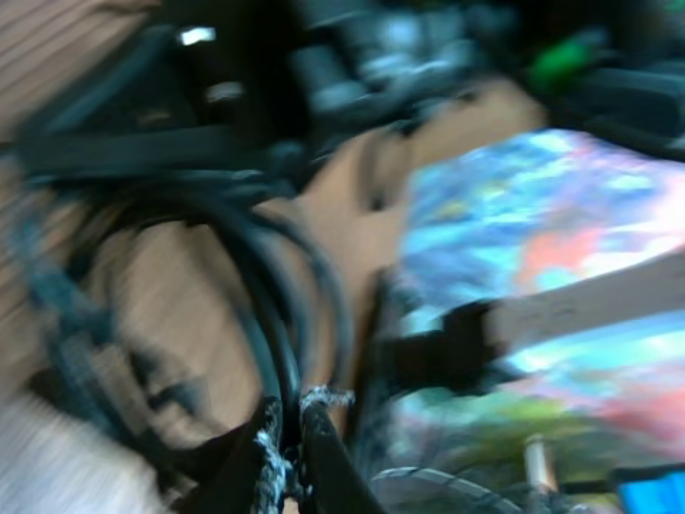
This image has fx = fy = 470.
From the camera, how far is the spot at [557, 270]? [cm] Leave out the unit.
108.8
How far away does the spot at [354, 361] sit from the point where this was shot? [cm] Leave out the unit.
54.1
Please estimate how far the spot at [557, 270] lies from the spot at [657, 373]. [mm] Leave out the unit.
507
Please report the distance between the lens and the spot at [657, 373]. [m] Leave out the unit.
1.312
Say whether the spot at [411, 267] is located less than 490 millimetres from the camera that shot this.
no
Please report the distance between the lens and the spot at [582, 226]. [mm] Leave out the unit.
1021
